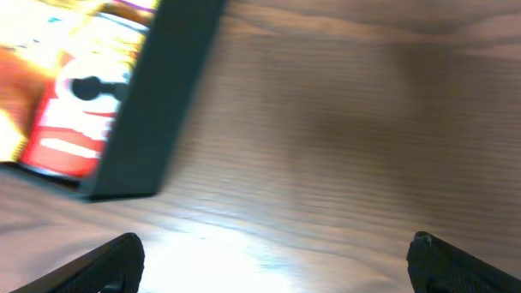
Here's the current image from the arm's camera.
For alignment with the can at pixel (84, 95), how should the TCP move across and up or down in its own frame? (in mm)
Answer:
Move the gripper 110 mm to the left and 35 mm up.
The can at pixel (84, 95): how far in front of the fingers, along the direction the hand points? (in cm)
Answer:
Around 8.8 cm forward.
